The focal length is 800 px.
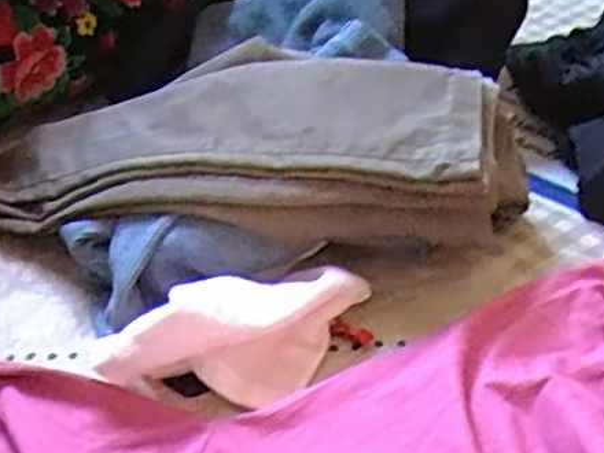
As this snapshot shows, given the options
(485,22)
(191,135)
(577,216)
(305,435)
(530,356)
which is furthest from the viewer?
(485,22)

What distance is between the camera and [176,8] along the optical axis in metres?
0.847

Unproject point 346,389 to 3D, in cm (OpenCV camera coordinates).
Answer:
(2.8, 10.3, 52.6)

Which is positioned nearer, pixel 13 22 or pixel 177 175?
pixel 177 175

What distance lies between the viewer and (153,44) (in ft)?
2.770

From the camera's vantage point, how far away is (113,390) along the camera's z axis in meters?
0.524

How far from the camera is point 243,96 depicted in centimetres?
62.0

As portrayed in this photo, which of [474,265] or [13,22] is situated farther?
[13,22]

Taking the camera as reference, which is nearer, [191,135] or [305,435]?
[305,435]

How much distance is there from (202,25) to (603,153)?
1.406 ft

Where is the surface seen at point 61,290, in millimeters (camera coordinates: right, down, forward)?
(-181, 48, 598)

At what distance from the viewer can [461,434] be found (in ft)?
1.599

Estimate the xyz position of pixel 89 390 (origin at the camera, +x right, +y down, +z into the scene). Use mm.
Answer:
(-138, 106, 522)

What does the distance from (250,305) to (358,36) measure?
31.3 cm

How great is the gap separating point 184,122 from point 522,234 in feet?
0.941

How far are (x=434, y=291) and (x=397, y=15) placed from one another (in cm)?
30.3

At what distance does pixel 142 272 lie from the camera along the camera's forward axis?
1.860 ft

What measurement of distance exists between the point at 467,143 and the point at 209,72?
221mm

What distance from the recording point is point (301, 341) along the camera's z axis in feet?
1.801

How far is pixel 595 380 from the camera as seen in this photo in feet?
1.763

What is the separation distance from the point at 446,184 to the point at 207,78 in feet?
0.710

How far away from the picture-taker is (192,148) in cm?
60.0

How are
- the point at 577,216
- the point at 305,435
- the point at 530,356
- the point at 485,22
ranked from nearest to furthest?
the point at 305,435 < the point at 530,356 < the point at 577,216 < the point at 485,22
